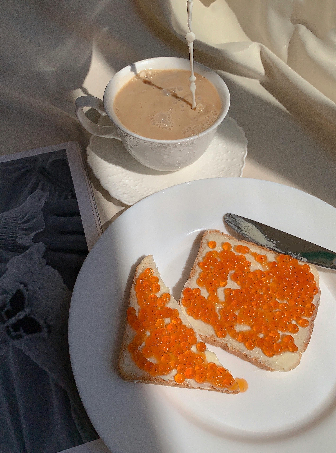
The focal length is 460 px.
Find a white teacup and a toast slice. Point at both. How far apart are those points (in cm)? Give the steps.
White teacup: pixel (146, 145), depth ~ 34.9 cm
Toast slice: pixel (256, 299), depth ~ 33.6 cm
Gap across the image ~ 14.1 cm
Depth gap = 34.9 - 33.6 = 1.3 cm
Distance = sqrt(gap across the image**2 + depth gap**2) = sqrt(14.1**2 + 1.3**2) = 14.2 cm
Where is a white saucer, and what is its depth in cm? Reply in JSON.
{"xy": [152, 181], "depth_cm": 39.2}
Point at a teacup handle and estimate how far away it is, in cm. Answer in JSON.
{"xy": [89, 123], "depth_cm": 38.2}
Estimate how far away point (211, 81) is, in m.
0.378
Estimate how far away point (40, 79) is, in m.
0.482
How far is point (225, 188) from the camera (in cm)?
37.1
